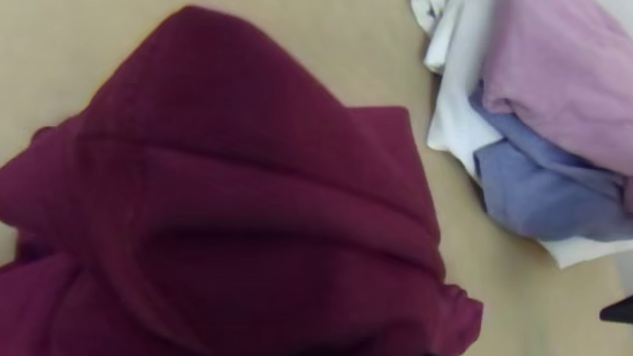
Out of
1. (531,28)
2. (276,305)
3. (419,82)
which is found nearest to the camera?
(276,305)

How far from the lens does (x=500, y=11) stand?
0.326m

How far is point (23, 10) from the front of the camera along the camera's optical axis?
0.228m

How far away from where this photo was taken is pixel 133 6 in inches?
10.58

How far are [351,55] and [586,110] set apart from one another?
19.2 centimetres

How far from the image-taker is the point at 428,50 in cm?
41.2

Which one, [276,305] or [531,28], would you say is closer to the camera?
[276,305]

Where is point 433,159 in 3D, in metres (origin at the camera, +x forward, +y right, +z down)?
(0.374, 0.095, -0.016)

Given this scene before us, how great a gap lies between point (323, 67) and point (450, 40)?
12.4cm

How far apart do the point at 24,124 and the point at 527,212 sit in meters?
0.380

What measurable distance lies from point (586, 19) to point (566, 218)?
6.95 inches

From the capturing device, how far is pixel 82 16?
0.817 feet

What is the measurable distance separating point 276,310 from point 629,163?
35.2cm

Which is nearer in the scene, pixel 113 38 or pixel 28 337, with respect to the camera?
pixel 28 337

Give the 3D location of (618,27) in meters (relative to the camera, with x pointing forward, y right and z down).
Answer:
(0.345, 0.268, -0.150)

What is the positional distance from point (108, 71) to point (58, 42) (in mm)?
39

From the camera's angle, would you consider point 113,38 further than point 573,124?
No

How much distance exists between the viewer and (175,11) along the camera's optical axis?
0.932 feet

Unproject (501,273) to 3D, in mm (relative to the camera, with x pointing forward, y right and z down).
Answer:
(383, 164, 83)

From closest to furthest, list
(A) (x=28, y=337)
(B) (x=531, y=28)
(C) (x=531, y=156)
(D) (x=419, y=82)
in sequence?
(A) (x=28, y=337) → (B) (x=531, y=28) → (C) (x=531, y=156) → (D) (x=419, y=82)

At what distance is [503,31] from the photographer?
312mm

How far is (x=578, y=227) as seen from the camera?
14.45 inches

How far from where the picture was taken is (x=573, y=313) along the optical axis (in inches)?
17.15
